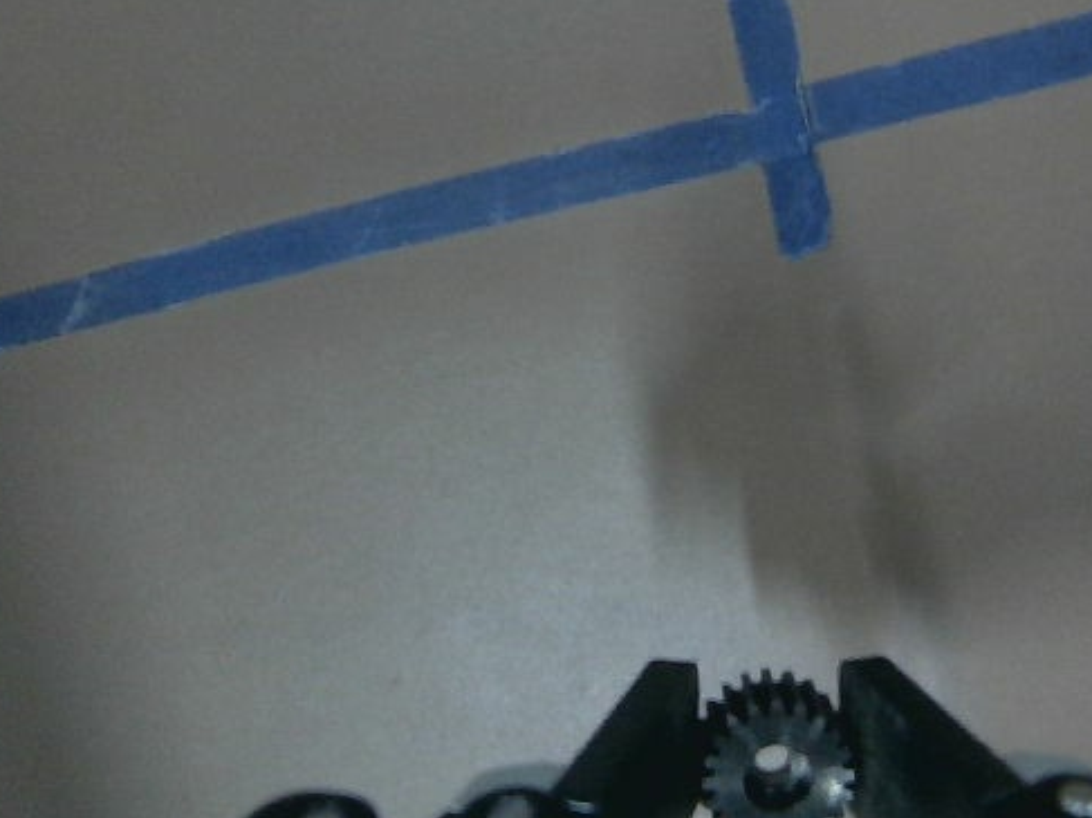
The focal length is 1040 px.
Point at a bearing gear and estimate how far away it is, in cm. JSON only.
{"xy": [776, 765], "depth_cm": 14.0}
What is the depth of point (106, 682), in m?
0.206
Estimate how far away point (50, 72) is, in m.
0.199
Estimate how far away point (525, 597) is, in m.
0.190
